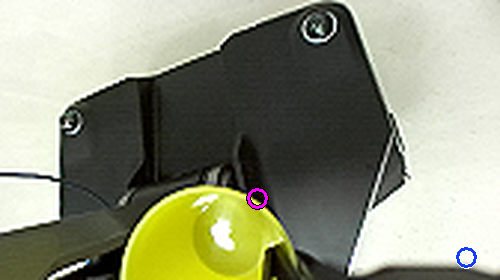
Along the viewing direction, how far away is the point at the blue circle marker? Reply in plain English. It's roughly 57.8 cm from the lens.
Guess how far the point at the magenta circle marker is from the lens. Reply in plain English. It's 41.6 cm away.
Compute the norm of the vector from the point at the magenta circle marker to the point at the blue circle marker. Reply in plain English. ~50.9 cm
